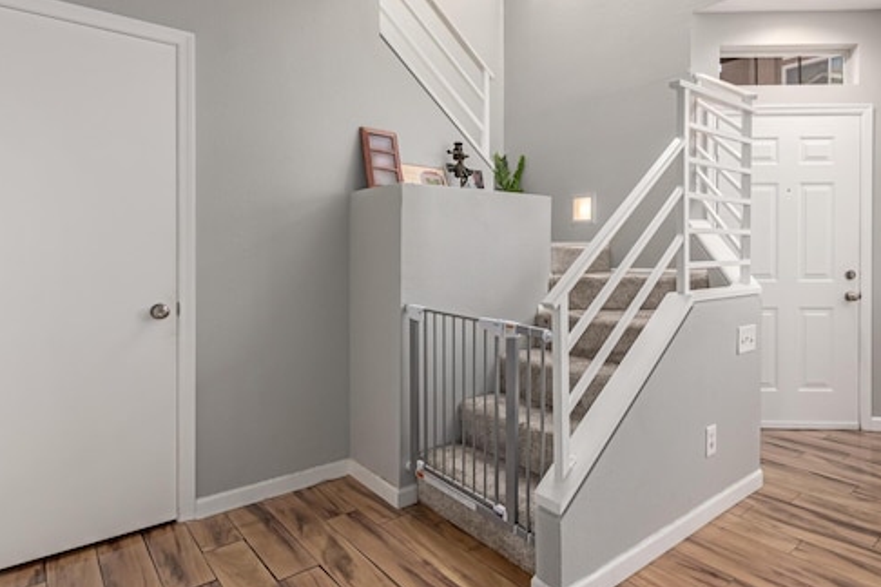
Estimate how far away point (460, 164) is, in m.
3.256
